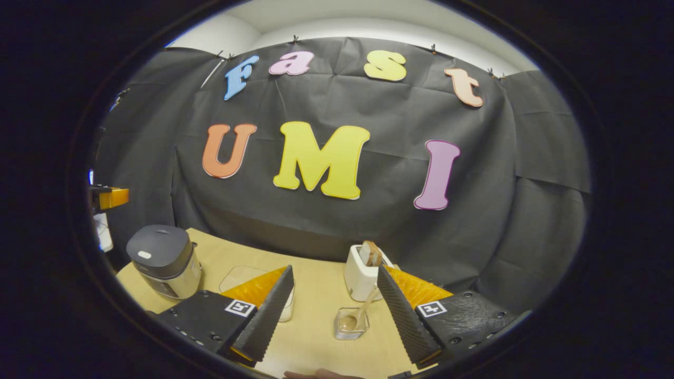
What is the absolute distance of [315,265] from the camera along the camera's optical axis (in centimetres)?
75.4

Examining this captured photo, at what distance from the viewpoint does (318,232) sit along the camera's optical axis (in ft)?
2.401

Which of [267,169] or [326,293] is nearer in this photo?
[326,293]

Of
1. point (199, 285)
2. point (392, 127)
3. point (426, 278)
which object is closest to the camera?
point (199, 285)

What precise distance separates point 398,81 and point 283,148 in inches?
24.89

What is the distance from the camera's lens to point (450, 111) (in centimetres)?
52.5

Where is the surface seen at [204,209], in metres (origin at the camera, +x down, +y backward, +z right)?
(0.025, -0.782, -0.732)

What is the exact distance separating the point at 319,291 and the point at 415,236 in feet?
1.623

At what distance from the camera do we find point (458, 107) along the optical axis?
1.652ft

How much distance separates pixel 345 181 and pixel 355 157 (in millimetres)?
115

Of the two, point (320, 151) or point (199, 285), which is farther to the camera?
point (320, 151)

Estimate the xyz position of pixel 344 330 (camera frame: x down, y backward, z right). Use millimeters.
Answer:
(356, -323, 27)

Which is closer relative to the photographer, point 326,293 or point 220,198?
point 326,293

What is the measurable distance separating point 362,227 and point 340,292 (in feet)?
1.033

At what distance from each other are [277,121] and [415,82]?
66.9 cm

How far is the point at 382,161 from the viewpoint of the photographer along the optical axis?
2.111 feet

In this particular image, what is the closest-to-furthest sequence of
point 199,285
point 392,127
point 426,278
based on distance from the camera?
point 199,285 → point 392,127 → point 426,278

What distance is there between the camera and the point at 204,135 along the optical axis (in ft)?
2.303

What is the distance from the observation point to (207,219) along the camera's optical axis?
0.796 meters

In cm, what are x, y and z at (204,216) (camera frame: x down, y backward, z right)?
(7.3, -79.4, -74.5)

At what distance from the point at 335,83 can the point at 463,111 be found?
60.0 centimetres

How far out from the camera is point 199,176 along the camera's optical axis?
737 mm

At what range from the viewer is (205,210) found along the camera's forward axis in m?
0.782
